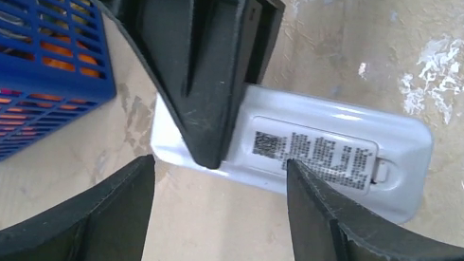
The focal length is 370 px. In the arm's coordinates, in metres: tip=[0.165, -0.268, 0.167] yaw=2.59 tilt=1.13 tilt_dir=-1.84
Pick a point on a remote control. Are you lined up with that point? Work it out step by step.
Remote control: at (338, 153)
Spot straight below the gripper: (329, 174)
Error right in the image ~ 0.040 m
Error up in the image ~ 0.005 m
Image right, in the arm's axes = (cos(yaw), sin(yaw)) = (cos(2.59), sin(2.59)) = (-0.852, 0.524)
Image up, in the arm's axes = (-sin(yaw), cos(yaw)) = (-0.524, -0.852)
Move = error right * image right + error up * image up = 0.040 * (-0.852, 0.524) + 0.005 * (-0.524, -0.852) = (-0.037, 0.017) m
Target = tip + move = (0.165, -0.268) + (-0.037, 0.017) = (0.128, -0.251) m
Length of the move = sqrt((-0.037)**2 + 0.017**2) = 0.041 m
Lined up (within 0.02 m)? 0.041 >= 0.02, so no
